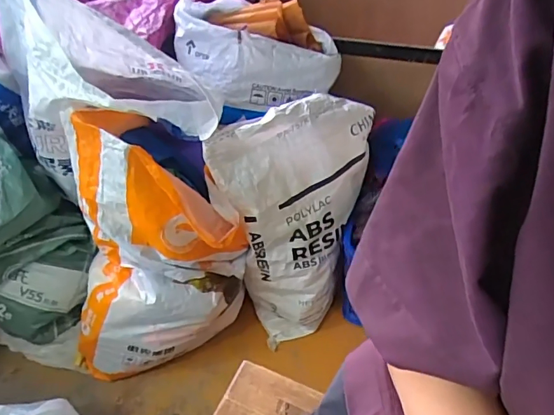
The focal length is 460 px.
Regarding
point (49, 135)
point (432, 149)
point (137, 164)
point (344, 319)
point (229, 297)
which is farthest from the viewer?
point (344, 319)

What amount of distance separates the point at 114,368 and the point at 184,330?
220 millimetres

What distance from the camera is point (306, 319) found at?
47.61 inches

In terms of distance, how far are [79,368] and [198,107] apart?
729mm

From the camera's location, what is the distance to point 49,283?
3.838 feet

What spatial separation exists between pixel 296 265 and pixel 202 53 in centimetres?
57.9

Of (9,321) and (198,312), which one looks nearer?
(198,312)

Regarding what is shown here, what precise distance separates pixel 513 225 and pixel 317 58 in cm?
99.9

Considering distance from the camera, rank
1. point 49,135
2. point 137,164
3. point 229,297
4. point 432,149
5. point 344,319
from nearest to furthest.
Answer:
1. point 432,149
2. point 137,164
3. point 49,135
4. point 229,297
5. point 344,319

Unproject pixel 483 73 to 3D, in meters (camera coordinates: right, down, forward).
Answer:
(0.087, -0.057, 0.194)

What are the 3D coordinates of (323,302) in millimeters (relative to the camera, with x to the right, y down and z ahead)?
(119, 242, 1191)

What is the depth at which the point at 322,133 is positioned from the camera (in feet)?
3.35

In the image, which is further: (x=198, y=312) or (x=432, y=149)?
(x=198, y=312)

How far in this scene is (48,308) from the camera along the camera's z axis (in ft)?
3.85

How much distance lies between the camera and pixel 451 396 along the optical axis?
281 mm

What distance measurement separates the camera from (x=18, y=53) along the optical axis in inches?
40.73

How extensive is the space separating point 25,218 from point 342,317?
0.84m

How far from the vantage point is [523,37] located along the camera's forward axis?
0.17 m

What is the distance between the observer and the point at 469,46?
0.651ft

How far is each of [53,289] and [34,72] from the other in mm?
574

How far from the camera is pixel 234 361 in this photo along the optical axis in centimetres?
121.2

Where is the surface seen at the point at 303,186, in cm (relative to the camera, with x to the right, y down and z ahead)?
(5.7, -4.6, 100.3)

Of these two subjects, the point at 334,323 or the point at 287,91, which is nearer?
the point at 287,91
